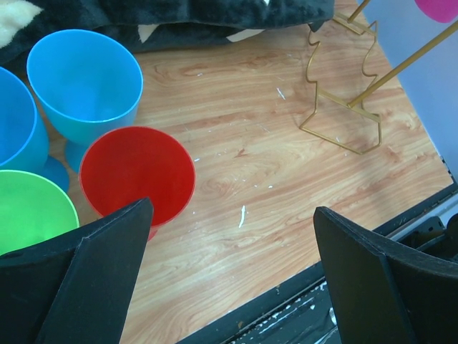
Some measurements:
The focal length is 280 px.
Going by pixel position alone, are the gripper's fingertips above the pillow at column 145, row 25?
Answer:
no
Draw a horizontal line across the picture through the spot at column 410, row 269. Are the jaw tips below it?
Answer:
no
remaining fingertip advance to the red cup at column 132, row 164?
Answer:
around 9.3 centimeters
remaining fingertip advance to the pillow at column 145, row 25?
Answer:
around 27.9 centimeters
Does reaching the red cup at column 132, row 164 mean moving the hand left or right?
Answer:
left
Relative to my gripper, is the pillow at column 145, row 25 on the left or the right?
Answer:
left
